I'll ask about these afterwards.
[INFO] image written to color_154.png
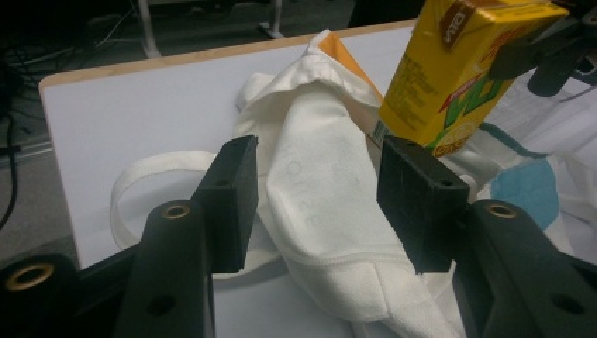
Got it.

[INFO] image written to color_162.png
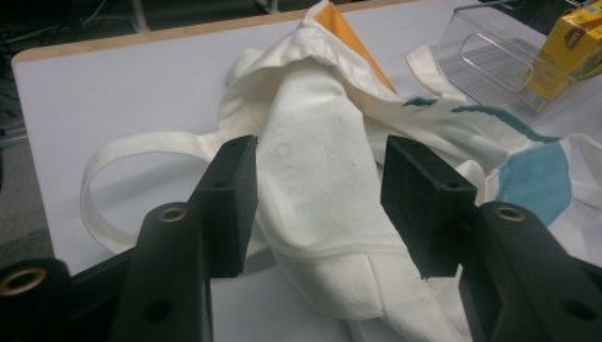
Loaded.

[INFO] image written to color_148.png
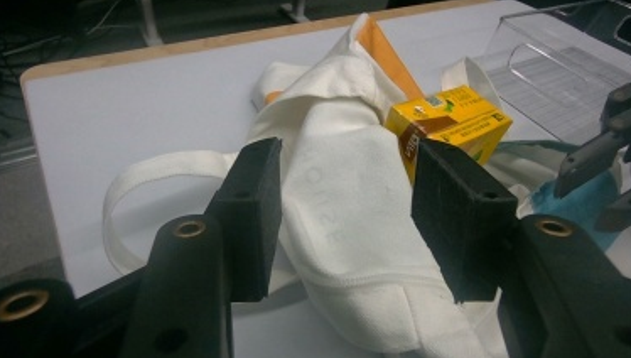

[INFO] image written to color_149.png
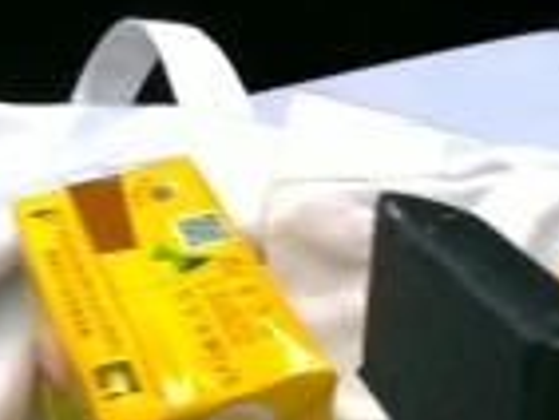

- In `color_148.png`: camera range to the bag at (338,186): 18.9 centimetres.
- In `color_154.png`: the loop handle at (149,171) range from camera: 19.1 centimetres.
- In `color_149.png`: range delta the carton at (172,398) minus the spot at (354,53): -116.7 centimetres.
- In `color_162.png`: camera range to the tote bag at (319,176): 17.0 centimetres.
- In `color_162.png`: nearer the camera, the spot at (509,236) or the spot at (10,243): The spot at (509,236).
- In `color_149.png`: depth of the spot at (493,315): 8.1 centimetres.
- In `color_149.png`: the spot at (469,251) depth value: 9.3 centimetres.
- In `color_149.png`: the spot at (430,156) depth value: 19.2 centimetres.
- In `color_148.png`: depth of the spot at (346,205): 18.6 centimetres.
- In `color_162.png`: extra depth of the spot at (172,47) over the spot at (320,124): 19.6 centimetres.
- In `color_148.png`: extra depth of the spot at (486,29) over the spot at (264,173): 50.1 centimetres.
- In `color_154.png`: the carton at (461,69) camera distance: 16.7 centimetres.
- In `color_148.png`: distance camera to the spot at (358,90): 22.0 centimetres.
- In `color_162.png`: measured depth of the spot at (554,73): 33.3 centimetres.
